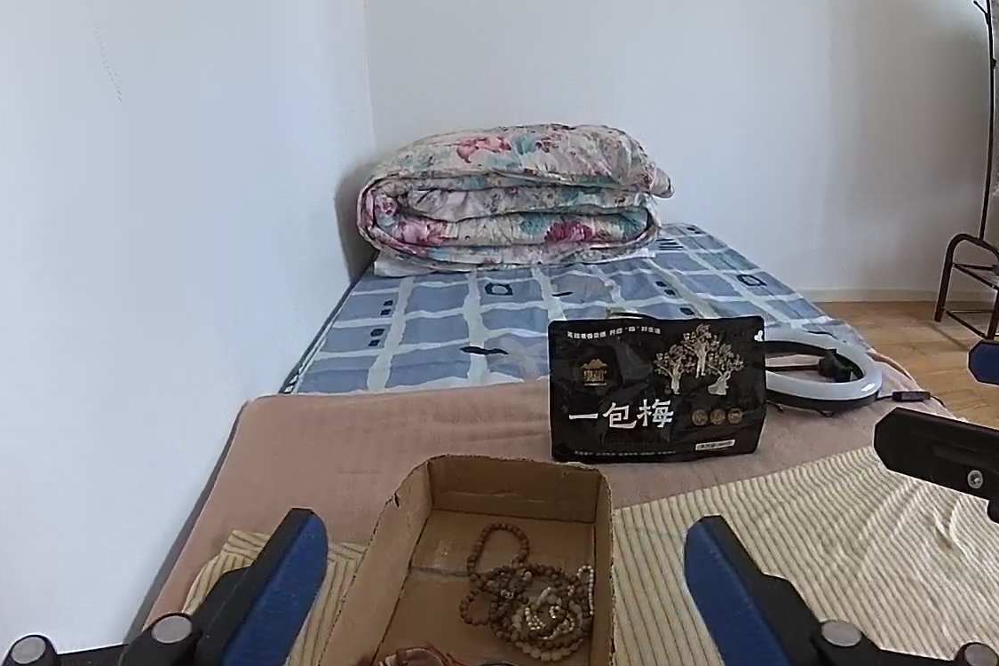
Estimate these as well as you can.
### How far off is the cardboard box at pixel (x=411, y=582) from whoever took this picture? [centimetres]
Close to 42.7 centimetres.

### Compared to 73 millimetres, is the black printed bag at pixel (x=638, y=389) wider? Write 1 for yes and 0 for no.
1

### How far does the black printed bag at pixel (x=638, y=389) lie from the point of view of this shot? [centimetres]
It's about 55.6 centimetres away.

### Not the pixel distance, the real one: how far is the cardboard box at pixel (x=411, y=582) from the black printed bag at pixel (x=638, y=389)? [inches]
approx 11.7 inches

